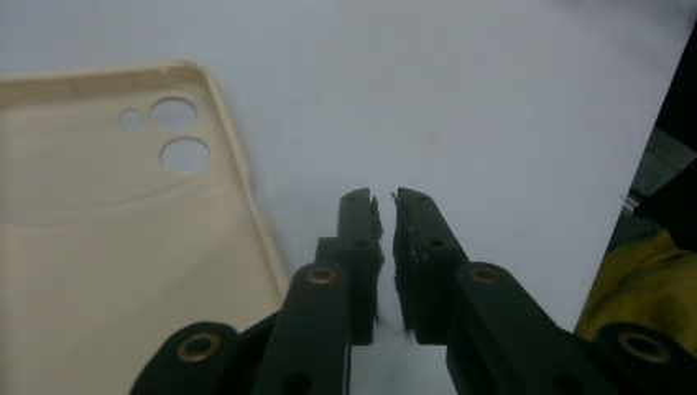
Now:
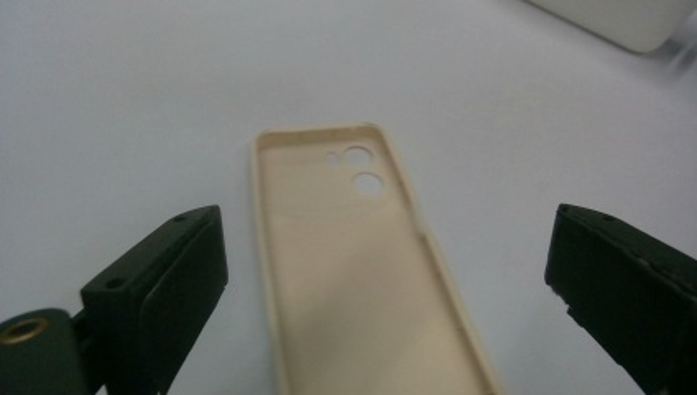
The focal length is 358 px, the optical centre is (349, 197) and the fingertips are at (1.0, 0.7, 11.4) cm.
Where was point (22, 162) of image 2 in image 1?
out of view
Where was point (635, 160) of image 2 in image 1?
[536, 97]
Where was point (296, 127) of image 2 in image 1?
[69, 71]
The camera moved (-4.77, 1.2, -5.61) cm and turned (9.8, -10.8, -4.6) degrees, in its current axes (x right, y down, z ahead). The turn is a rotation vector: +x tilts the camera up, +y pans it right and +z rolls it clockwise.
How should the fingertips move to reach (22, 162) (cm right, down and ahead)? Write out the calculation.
In image 1: out of view, so can't triangulate
Depth ~ 18.5 cm
Right of the camera ~ -17.1 cm
Down from the camera ~ -1.9 cm
From the fingertips = (right, down, depth) - fingertips = (-17.1, -1.9, 18.5) - (1.0, 0.7, 11.4) = (-18.1, -2.6, 7.1) cm
Would closing now pinch that exact spot? no
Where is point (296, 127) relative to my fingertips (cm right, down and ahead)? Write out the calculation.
In image 1: (69, 71)
Lens distortion: small
Without the rotation = (69, 71) rotated by (-9.8, 10.8, 4.6) degrees = (181, 130)
Shift in x = 181 - 296 = -115 px
Pixels from centre = 181 - 349 = -168 px
Depth = (focal length * move right - pixels from centre * move ahead) / shift = (358 * (-4.77) - (-168) * (-5.61)) / (-115) = (-1707.66 - 942.48) / (-115) = -2650.14 / (-115) = 23.0 cm
Right of the camera = (x - centre x) * depth / focal length = (296 - 349) * 23.0 / 358 = -3.4 cm
Down from the camera = (y - centre y) * depth / focal length = (127 - 197) * 23.0 / 358 = -4.5 cm
From the fingertips = (right, down, depth) - fingertips = (-3.4, -4.5, 23.0) - (1.0, 0.7, 11.4) = (-4.4, -5.2, 11.6) cm
Would closing now pinch that exact spot? no
